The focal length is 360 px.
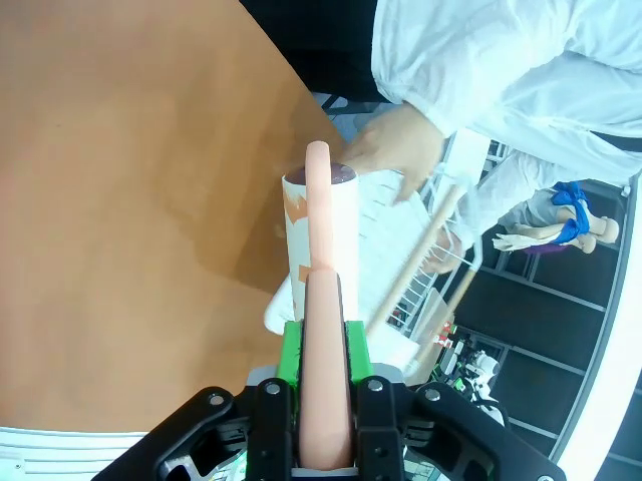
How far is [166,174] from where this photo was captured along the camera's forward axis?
392 millimetres

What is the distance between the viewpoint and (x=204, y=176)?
0.44 metres

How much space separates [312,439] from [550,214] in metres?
2.12

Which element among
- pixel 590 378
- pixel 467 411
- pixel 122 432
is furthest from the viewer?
pixel 590 378

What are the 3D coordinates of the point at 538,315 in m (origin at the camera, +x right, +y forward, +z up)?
(2.811, 4.049, -0.891)

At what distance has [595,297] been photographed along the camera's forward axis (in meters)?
3.73

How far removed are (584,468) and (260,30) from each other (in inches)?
208.54

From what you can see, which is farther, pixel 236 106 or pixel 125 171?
pixel 236 106

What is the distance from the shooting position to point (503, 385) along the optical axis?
4026 mm

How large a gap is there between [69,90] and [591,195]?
217.06 inches

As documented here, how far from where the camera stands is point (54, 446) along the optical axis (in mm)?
400

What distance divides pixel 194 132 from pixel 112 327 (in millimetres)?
255

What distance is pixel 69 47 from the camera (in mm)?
247

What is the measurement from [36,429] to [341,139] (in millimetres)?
681

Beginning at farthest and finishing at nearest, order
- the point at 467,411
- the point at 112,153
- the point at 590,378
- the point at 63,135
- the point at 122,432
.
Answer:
the point at 590,378 → the point at 122,432 → the point at 112,153 → the point at 63,135 → the point at 467,411

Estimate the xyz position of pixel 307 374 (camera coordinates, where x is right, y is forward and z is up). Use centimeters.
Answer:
(-0.4, 11.6, -4.3)

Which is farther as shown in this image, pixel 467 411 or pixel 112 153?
pixel 112 153

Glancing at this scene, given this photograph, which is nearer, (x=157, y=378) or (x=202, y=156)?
(x=202, y=156)

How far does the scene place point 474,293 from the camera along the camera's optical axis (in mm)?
4537

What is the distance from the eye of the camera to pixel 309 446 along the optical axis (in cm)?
9.4

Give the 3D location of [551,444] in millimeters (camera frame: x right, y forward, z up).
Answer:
(2967, 3488, -2548)

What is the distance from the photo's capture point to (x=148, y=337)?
431mm

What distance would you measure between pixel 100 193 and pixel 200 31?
8.61 inches
